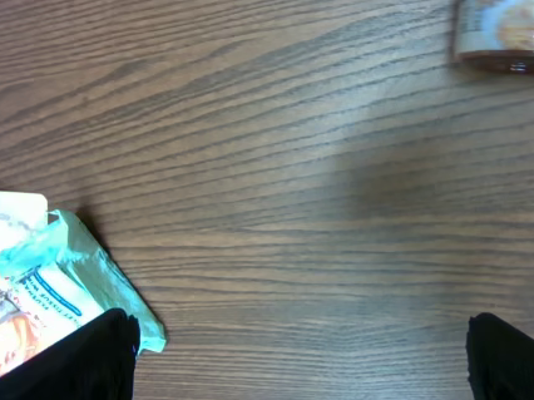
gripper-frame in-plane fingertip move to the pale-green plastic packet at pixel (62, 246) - Left: 16.5 cm; down: 7.7 cm
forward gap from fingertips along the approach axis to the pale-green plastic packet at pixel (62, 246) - 15.2 cm
